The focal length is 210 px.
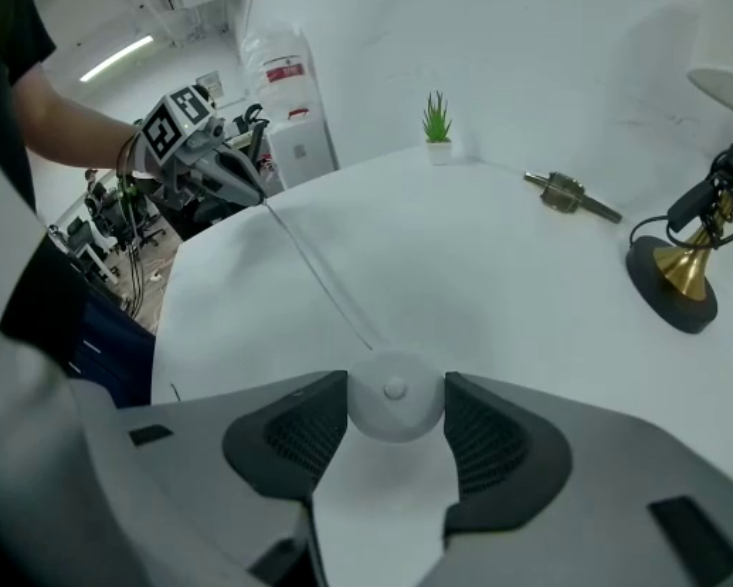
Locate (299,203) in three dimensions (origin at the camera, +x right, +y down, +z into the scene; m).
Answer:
(-0.121, -0.155, 0.357)

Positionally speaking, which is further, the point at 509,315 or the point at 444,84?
the point at 444,84

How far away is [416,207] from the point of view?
27.6 centimetres

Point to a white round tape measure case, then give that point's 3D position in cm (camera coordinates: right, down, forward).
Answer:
[393,404], at (1.2, 5.3, 9.7)

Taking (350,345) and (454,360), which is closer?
(454,360)

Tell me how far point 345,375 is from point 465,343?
0.094 metres

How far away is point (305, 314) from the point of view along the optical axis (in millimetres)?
197

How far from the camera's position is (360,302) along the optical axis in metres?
0.193

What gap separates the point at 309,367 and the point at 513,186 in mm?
379

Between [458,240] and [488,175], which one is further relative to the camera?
[488,175]

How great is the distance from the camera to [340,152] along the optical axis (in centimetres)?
95.8

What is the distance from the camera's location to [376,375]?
0.340 ft

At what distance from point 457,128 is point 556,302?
423 millimetres

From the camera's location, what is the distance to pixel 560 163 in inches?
8.62

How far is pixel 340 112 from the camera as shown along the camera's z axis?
74.6cm

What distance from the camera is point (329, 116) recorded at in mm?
854

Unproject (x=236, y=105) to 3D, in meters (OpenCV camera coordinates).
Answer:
(-2.890, -3.737, 3.234)

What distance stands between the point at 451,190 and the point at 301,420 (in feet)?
1.104
